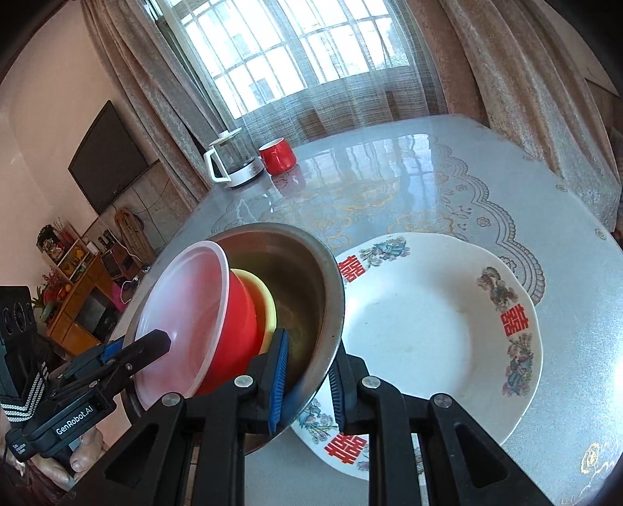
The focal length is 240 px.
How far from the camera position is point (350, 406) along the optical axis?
7.0 cm

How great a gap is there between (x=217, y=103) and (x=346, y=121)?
617mm

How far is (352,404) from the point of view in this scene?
0.070m

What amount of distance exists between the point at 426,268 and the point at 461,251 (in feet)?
0.120

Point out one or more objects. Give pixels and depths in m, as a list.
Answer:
- yellow bowl (263,300): 0.126 m
- white plate (428,331): 0.175 m
- steel basin (312,269): 0.138 m

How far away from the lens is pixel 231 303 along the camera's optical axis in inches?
4.27

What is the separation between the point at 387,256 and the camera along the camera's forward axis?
207mm

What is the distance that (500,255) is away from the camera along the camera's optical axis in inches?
8.00

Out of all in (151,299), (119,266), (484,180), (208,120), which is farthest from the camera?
(119,266)

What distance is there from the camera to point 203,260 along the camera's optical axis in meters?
0.157

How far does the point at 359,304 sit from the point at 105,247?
8.880 ft

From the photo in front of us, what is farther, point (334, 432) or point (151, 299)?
point (151, 299)

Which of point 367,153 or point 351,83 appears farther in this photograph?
point 351,83

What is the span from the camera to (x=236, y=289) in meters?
0.116

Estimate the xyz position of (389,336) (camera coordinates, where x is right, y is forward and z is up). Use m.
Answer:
(0.069, 0.187, -0.055)

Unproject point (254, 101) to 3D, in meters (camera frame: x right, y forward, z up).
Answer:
(-0.293, 1.061, 0.947)

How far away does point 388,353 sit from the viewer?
0.584 ft

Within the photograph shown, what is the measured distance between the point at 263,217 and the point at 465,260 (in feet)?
1.276
